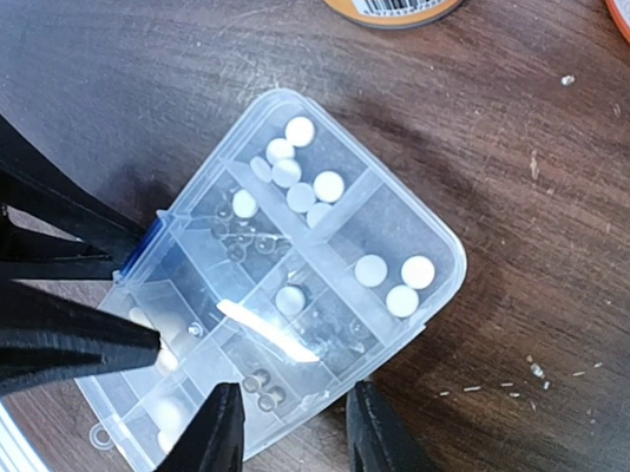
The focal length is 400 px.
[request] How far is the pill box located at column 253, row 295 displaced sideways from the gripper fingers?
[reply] For the pill box: 0.012 meters to the left.
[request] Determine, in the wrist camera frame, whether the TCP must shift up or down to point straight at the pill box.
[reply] Up in the wrist-cam view.
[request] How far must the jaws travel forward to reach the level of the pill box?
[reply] The pill box: 0.025 meters.
